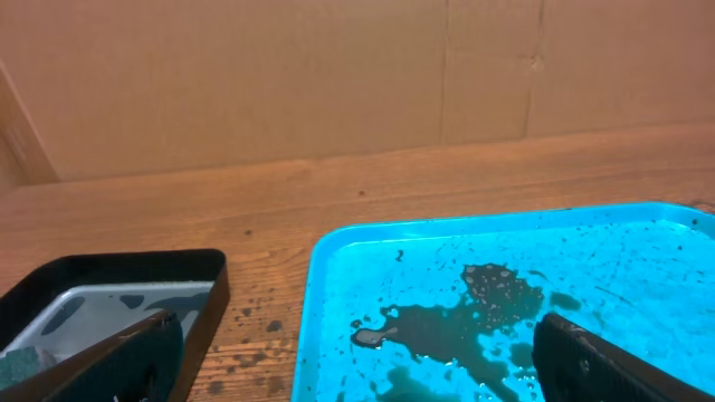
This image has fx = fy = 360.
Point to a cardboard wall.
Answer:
column 334, row 67
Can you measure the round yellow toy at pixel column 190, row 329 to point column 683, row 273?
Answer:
Not in this picture
